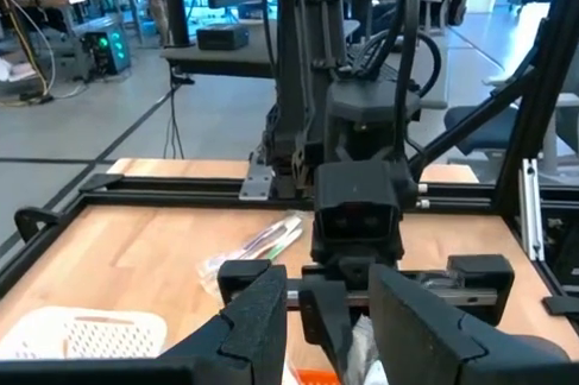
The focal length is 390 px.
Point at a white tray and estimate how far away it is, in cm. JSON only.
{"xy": [57, 333], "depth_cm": 38.5}
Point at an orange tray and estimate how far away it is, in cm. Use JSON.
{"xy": [319, 380], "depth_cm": 34.3}
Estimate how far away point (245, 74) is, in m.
1.044
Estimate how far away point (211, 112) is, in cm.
343.9
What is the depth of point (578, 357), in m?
0.413
